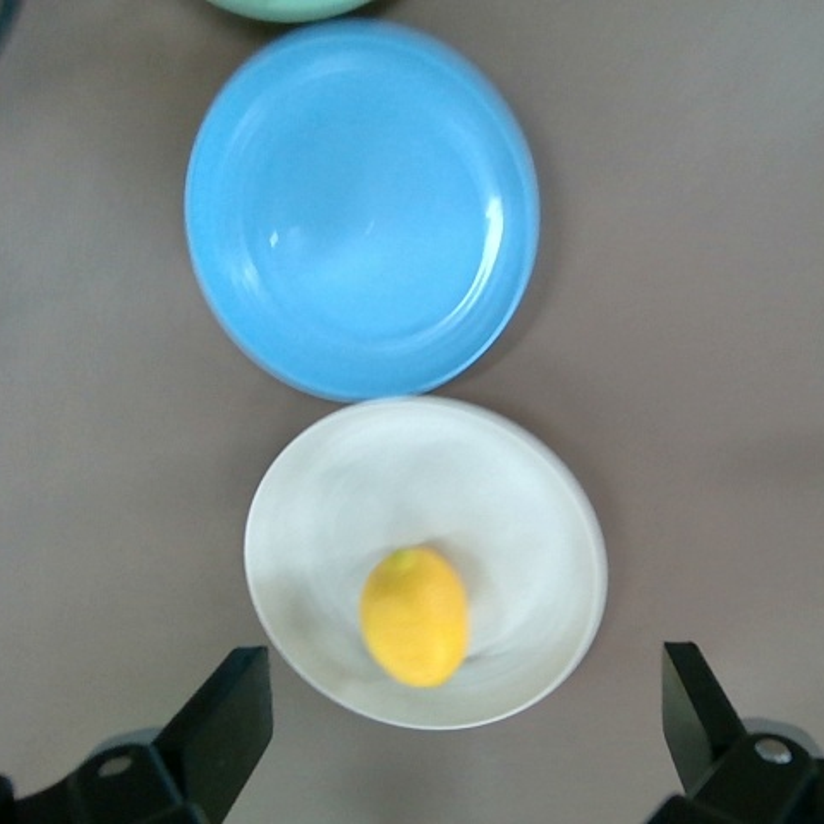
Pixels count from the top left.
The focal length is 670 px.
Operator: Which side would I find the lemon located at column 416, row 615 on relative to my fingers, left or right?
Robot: Left
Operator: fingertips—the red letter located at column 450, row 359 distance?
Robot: I don't see the red letter anywhere in the frame.
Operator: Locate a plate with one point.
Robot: column 491, row 490
